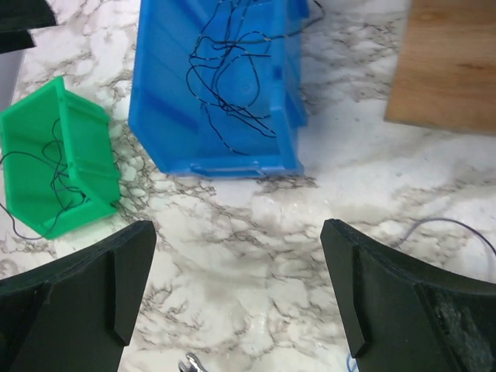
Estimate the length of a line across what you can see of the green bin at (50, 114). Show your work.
True size ~ 18.8 cm
Edges: (43, 87), (70, 230)
Size in the image = sqrt((70 - 43)**2 + (230 - 87)**2) = 146 px
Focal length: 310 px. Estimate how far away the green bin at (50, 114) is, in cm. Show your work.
Depth = focal length * true size / size in the image = 310 * 18.8 / 146 = 39.9 cm
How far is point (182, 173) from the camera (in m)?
0.33
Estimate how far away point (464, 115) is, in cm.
27.8
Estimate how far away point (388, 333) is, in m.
0.08
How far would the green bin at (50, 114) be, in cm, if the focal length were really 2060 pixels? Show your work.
Depth = focal length * true size / size in the image = 2060 * 18.8 / 146 = 265.3 cm
